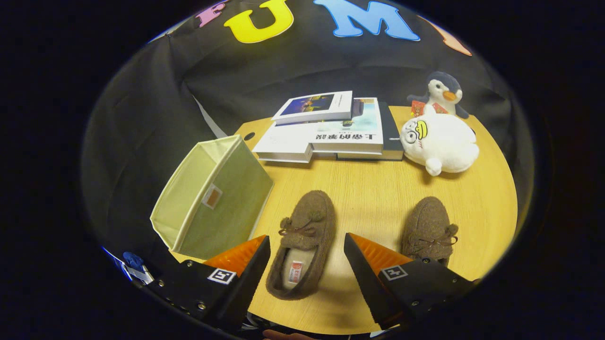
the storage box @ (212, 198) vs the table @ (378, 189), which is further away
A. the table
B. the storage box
A.
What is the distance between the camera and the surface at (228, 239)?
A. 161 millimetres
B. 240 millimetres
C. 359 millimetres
B.
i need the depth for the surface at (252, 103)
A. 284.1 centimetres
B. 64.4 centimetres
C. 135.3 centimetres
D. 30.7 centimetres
B.
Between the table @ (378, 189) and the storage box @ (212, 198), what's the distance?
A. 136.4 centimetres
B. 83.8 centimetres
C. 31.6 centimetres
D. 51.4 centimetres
C.
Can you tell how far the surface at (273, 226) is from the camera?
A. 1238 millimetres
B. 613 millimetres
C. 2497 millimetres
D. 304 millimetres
D.
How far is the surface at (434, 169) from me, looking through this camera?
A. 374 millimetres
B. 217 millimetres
B.
